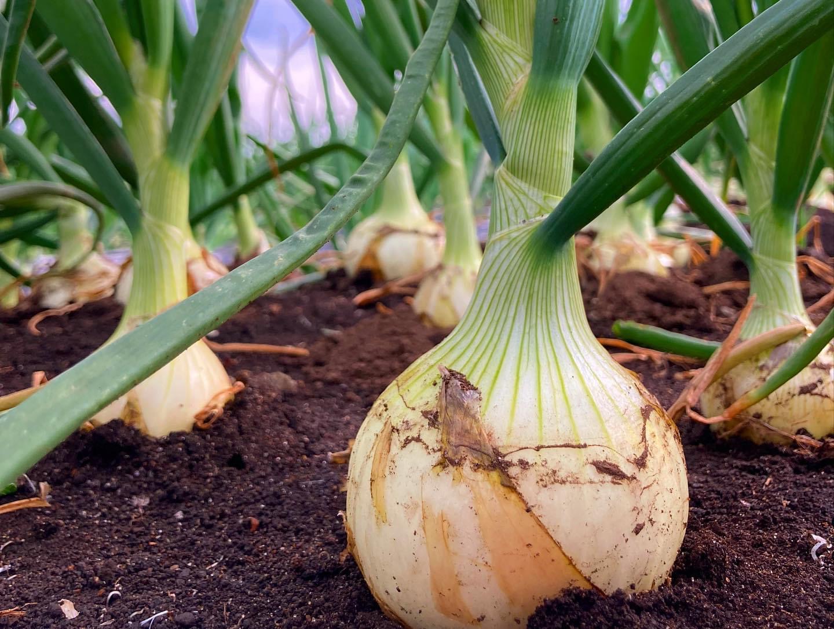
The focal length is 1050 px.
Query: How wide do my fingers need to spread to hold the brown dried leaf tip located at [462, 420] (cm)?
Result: 1.1 cm.
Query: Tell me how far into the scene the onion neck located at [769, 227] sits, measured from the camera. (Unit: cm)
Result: 40.8 cm.
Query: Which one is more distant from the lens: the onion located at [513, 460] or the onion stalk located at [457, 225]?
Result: The onion stalk.
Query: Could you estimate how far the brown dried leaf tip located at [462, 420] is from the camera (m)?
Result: 0.295 m.
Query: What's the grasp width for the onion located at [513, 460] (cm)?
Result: 9.4 cm.
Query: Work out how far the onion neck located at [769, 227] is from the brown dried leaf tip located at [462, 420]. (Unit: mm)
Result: 179 mm.
